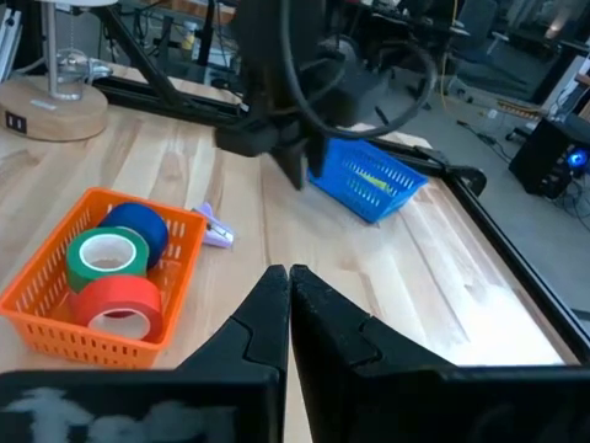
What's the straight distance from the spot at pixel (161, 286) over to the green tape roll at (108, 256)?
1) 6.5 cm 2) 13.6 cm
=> 1) 6.5 cm
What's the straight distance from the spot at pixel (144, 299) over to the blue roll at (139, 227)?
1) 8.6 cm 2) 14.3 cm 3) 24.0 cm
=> 1) 8.6 cm
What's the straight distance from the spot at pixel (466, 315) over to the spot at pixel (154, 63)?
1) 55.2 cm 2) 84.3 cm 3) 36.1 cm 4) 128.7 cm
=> 1) 55.2 cm
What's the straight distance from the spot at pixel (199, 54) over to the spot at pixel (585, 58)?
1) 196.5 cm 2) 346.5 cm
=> 2) 346.5 cm
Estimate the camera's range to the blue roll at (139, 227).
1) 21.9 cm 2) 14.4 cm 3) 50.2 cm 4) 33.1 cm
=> 4) 33.1 cm
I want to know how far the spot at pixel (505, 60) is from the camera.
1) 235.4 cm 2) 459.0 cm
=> 2) 459.0 cm
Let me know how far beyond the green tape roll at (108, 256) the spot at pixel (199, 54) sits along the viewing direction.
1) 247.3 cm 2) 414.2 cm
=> 1) 247.3 cm
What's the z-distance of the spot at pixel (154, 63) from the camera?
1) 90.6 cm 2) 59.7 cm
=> 2) 59.7 cm
